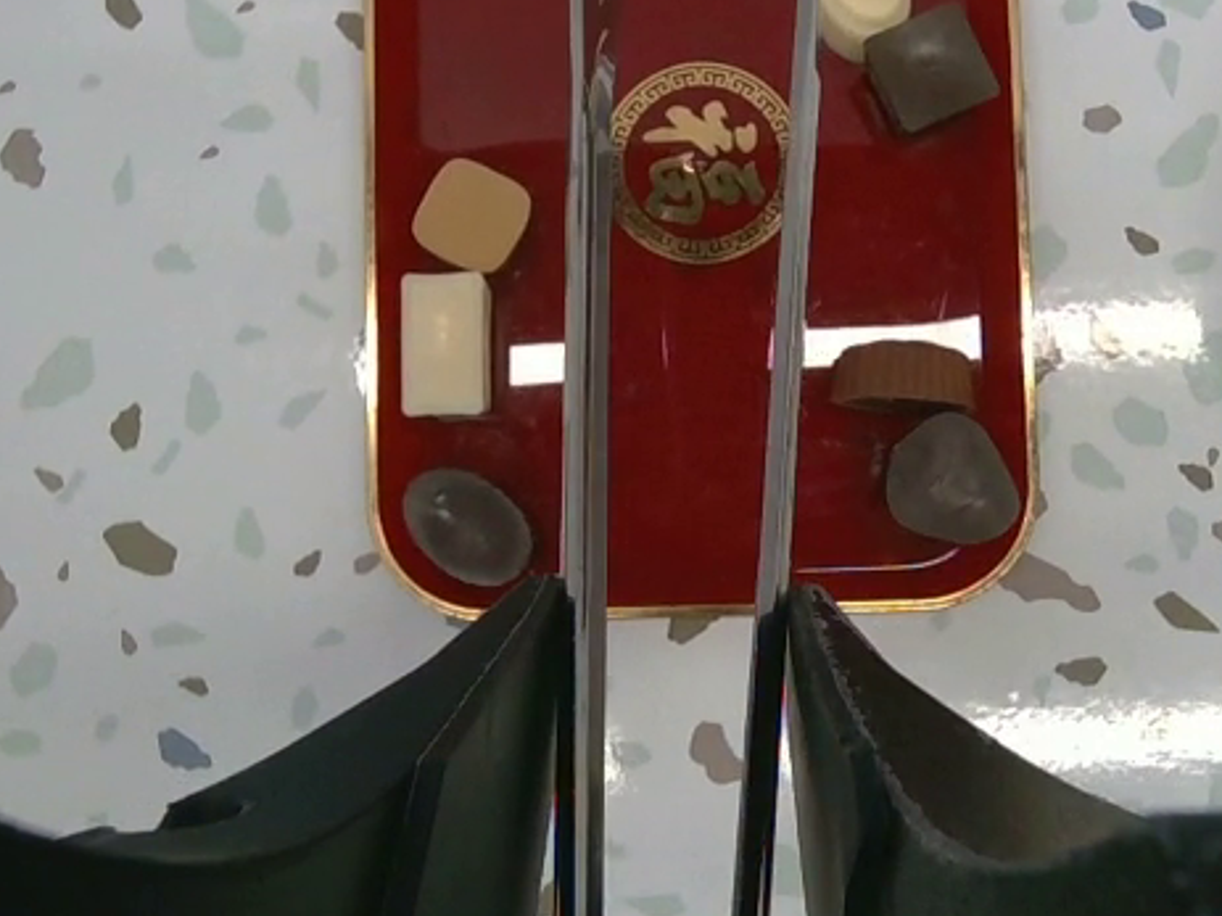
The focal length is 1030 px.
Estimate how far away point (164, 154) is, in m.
0.282
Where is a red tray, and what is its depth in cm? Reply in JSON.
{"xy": [919, 244], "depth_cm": 27.6}
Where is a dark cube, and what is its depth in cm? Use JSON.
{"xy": [927, 64], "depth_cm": 25.9}
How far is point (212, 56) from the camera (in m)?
0.283
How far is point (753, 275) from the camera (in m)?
0.277
